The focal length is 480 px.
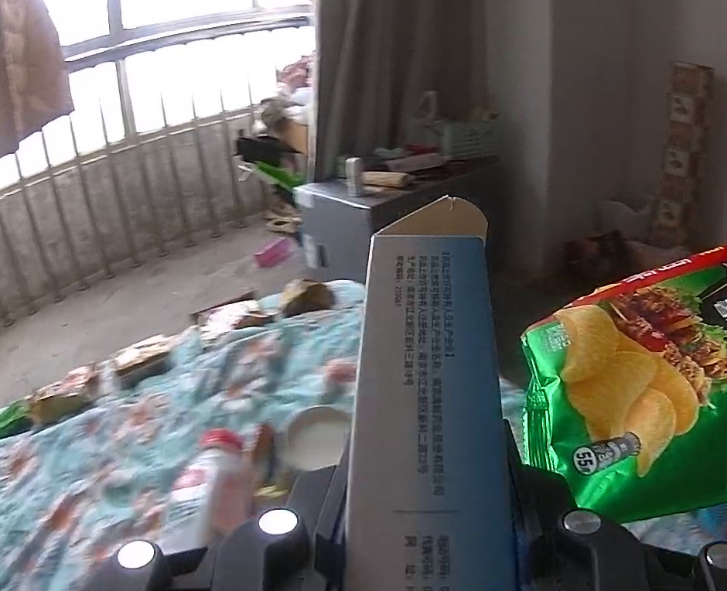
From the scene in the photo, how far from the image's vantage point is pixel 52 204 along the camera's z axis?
6.056ft

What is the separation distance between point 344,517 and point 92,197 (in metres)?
2.336

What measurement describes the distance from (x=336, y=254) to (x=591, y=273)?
32.60 inches

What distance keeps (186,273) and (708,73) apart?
87.31 inches

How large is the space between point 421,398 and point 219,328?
50.6 centimetres

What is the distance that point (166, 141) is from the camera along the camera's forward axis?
2089 millimetres

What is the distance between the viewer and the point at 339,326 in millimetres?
540

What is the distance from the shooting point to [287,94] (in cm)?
173.2

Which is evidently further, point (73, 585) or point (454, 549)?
point (73, 585)

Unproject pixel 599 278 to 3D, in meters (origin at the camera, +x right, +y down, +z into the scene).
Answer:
(0.767, -0.061, 1.423)

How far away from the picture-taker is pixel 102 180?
6.445 feet

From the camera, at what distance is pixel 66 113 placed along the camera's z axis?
150.9 centimetres

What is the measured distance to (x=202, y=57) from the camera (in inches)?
79.44

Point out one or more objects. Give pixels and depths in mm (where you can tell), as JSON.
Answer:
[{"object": "grey cabinet", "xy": [377, 213], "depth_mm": 1225}, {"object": "floral bed", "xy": [105, 461], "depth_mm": 386}, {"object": "white cup", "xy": [315, 438], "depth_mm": 282}, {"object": "tall blue-grey cardboard box", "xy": [431, 353], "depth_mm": 102}, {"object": "green chip bag", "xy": [686, 384]}, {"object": "pink-capped bottle", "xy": [218, 476], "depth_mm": 303}]

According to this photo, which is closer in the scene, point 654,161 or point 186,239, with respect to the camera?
point 654,161

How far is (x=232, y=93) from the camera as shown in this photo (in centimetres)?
218.1

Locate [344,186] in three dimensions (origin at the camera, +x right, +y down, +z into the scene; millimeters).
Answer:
(-61, -324, 1389)

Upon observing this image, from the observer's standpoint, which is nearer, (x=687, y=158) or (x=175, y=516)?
(x=175, y=516)
